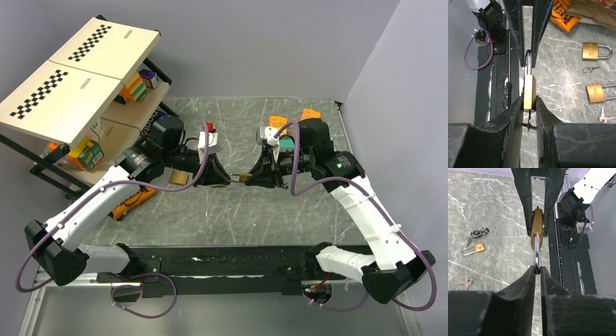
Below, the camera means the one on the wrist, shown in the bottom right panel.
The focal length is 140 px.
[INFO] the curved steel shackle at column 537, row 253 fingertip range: 2.6 centimeters
